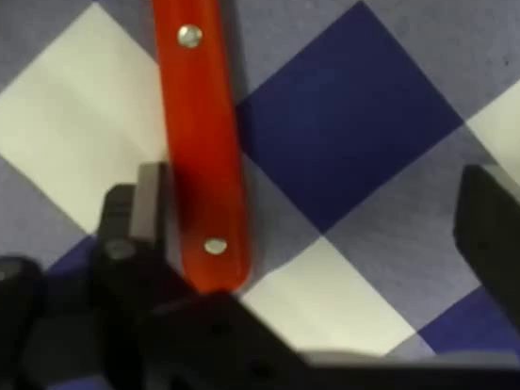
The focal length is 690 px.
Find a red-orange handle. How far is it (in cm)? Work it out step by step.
Position in the image: (194, 71)
Edges: (165, 120), (234, 112)
Size in pixels = √((234 - 165)² + (120 - 112)²) = 69 px
Physical size ≈ 1.6 cm
Distance = focal length · physical size / size in pixels = 690 · 1.6 / 69 = 16.0 cm
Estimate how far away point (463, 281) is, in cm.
17.7
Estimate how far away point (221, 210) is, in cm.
15.9
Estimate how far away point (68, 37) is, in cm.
15.6
